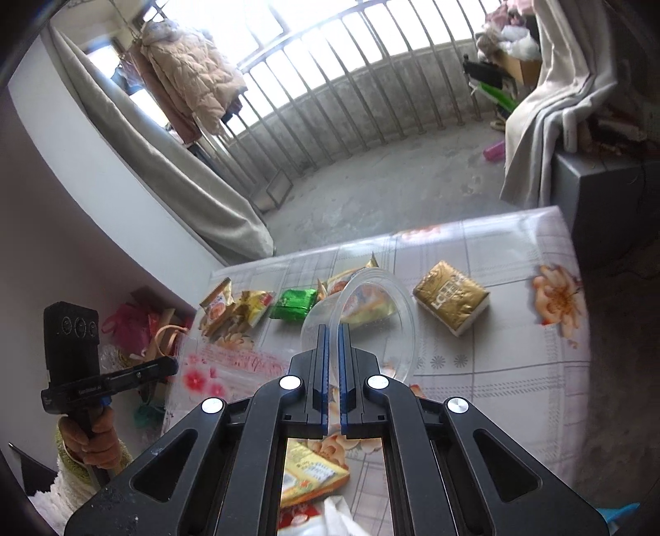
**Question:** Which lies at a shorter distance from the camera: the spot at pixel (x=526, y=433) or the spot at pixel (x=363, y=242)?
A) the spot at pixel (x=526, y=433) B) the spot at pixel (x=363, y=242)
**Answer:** A)

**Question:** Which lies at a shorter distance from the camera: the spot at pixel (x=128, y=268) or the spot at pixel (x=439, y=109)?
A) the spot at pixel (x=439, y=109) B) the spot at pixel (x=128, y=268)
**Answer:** B)

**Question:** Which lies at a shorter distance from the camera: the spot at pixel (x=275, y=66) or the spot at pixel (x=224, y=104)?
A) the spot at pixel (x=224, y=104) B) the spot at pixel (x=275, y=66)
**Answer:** A)

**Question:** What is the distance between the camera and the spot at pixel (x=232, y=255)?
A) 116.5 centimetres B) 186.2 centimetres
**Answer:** A)

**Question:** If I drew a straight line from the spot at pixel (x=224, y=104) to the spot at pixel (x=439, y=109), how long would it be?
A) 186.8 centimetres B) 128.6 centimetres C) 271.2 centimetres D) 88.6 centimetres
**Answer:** B)

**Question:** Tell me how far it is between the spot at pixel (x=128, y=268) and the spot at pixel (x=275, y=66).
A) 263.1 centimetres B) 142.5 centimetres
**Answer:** B)

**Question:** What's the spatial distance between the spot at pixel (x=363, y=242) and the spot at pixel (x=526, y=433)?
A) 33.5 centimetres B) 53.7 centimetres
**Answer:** A)

